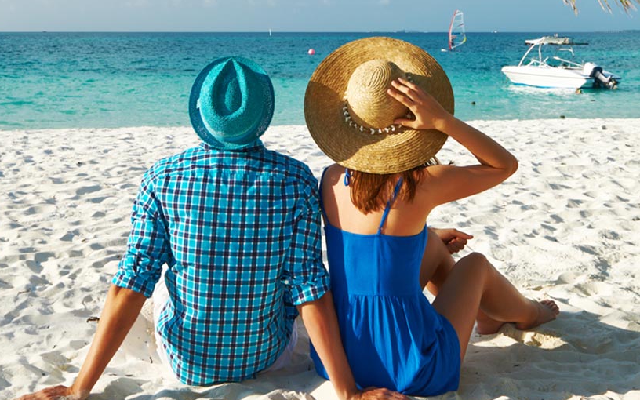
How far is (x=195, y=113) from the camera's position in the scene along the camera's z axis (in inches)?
87.3

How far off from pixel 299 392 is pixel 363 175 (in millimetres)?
808

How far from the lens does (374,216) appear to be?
2284 mm

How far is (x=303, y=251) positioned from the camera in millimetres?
2299

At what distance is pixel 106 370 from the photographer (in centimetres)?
264

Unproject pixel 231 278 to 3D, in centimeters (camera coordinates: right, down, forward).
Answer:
(-29, 26, 228)

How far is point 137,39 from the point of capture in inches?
2754

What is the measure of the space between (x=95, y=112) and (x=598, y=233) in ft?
39.3

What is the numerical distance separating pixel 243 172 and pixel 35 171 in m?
4.40

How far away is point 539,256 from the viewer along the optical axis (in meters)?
3.98

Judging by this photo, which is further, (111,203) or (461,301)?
(111,203)

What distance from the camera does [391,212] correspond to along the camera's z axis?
227 centimetres

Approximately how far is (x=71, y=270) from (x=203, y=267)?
170 cm

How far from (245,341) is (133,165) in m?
4.23

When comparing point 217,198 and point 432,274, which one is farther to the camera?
point 432,274

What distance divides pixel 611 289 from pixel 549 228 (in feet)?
3.18

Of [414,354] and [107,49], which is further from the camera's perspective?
[107,49]

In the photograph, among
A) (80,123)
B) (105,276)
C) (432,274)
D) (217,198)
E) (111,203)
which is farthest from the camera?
(80,123)

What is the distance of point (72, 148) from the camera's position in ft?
23.6

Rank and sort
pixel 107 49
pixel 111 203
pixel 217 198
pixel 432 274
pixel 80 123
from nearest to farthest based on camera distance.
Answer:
pixel 217 198 < pixel 432 274 < pixel 111 203 < pixel 80 123 < pixel 107 49

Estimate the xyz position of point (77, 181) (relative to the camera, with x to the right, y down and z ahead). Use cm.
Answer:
(-195, -15, 566)

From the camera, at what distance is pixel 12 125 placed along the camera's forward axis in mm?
12462

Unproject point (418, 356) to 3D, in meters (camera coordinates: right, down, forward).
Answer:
(0.32, 0.52, 2.33)
